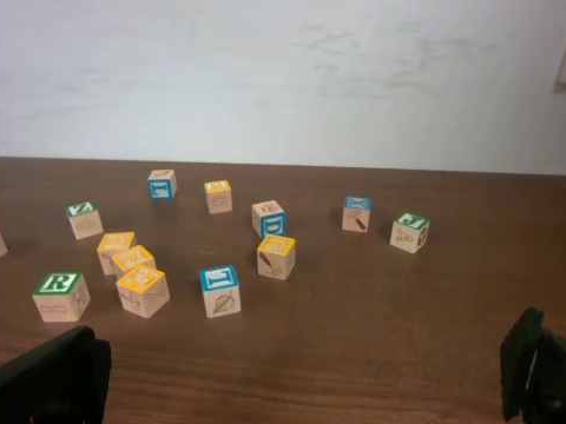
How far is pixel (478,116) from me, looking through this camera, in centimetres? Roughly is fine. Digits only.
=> 58
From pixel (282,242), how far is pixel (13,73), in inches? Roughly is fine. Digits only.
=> 21
